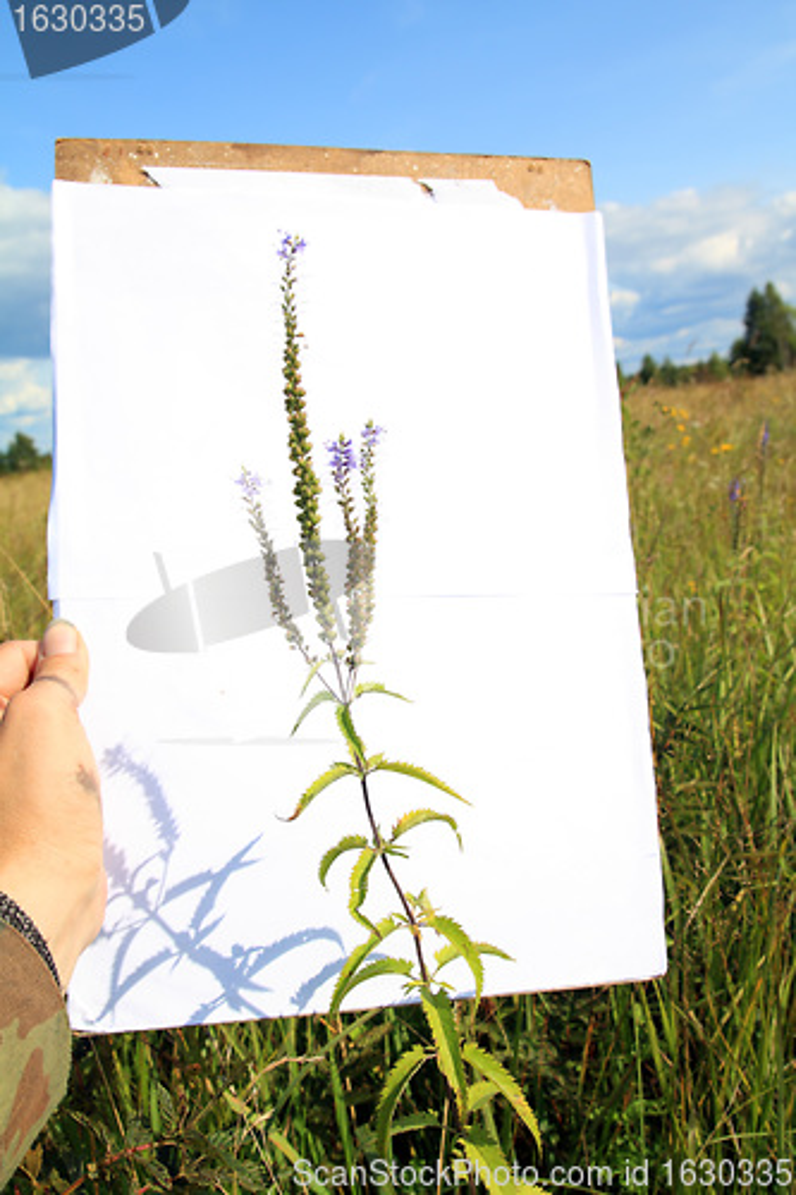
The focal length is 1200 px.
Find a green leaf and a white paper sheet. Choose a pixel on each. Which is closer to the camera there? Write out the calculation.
Green leaf: pixel (445, 1043), depth ≈ 36.7 cm
White paper sheet: pixel (445, 589), depth ≈ 46.5 cm
Compare the depths: 36.7 < 46.5
Answer: green leaf
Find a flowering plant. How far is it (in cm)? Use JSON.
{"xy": [362, 765], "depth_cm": 38.7}
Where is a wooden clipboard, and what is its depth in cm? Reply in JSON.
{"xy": [314, 158], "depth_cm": 47.1}
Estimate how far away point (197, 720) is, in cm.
44.9
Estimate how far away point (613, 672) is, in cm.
47.9
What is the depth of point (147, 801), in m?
0.446
